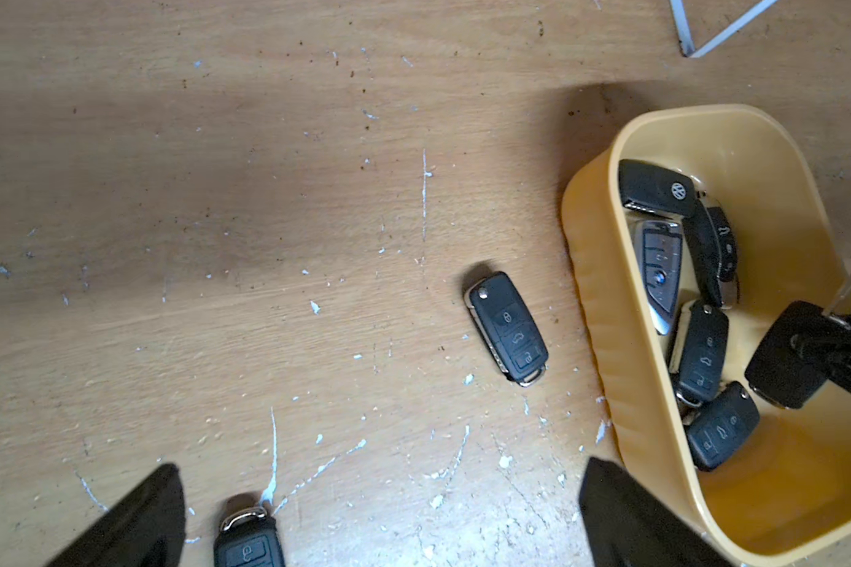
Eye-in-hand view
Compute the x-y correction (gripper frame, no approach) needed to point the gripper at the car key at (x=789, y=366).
It's 25.0 centimetres to the right and 8.5 centimetres down.

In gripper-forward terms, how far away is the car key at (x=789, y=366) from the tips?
Around 13.1 centimetres forward.

